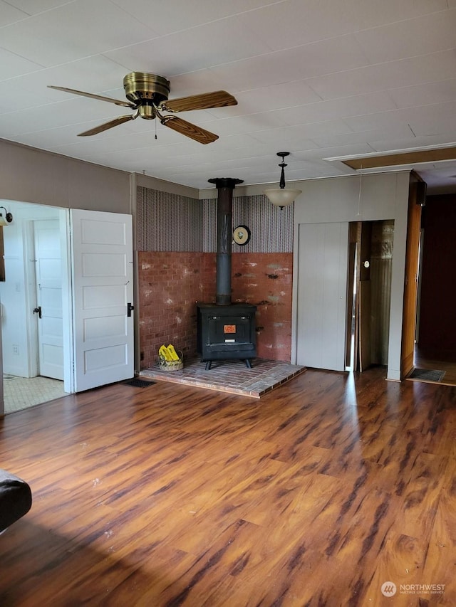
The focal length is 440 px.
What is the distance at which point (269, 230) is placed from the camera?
20.5 feet

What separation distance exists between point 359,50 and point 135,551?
9.10 feet

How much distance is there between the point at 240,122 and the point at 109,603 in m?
3.11

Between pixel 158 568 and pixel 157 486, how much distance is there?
0.79 meters

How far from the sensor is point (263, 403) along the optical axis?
4605 millimetres

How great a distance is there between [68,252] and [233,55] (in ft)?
10.0

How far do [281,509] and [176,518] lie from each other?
2.06 ft

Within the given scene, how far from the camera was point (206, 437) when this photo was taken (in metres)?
3.71

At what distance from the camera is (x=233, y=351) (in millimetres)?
5723

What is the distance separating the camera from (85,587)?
1.99m

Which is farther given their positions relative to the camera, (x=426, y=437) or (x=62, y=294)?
(x=62, y=294)

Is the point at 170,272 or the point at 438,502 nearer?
the point at 438,502

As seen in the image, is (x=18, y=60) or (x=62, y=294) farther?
(x=62, y=294)

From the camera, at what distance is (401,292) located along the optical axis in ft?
17.3

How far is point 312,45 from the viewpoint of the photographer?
2186 mm

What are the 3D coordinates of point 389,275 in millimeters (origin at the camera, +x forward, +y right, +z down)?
(6121, 2228, -384)

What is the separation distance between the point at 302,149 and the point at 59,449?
337 centimetres

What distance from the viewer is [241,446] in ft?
11.6

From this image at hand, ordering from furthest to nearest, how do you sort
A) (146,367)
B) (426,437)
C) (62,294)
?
(146,367) > (62,294) > (426,437)

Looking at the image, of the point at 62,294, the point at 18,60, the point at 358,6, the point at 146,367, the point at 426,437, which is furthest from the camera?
the point at 146,367

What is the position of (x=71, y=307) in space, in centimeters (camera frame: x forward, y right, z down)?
(476, -168, 5)

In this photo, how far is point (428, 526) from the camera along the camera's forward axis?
97.1 inches

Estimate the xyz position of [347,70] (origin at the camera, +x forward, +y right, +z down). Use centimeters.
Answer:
(247, 67, -130)
